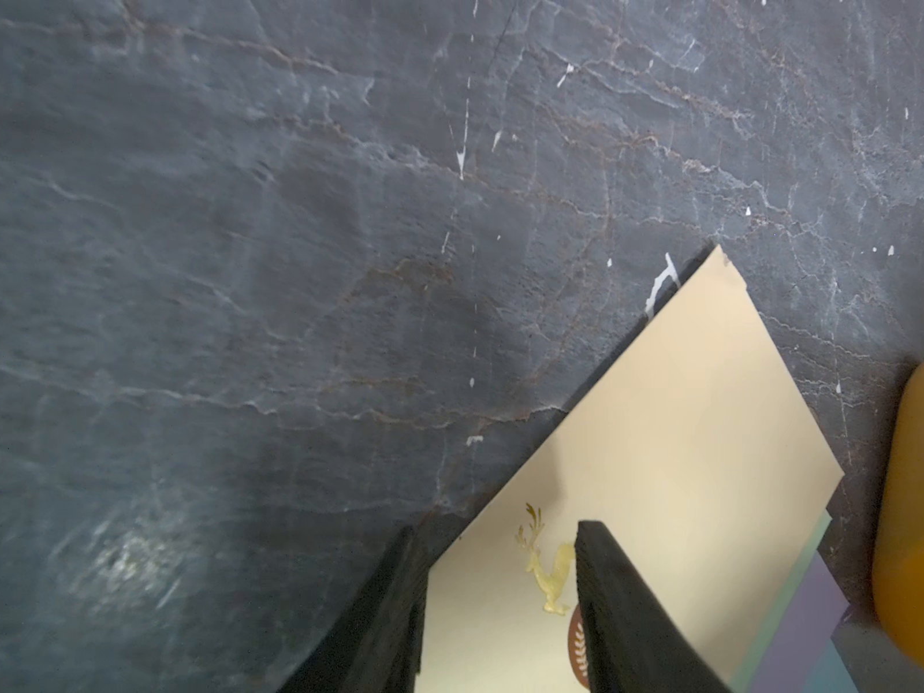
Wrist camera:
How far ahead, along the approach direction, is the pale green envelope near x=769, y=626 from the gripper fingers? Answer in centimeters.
About 2.6 cm along the axis.
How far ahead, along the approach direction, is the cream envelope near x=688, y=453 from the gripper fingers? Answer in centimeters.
About 4.0 cm along the axis.
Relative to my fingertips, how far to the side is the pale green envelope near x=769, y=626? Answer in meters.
I'd say 0.107 m to the right.
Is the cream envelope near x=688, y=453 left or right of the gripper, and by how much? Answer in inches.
Approximately 2.6 in to the right.
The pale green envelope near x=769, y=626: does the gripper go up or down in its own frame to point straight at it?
You'd move down.
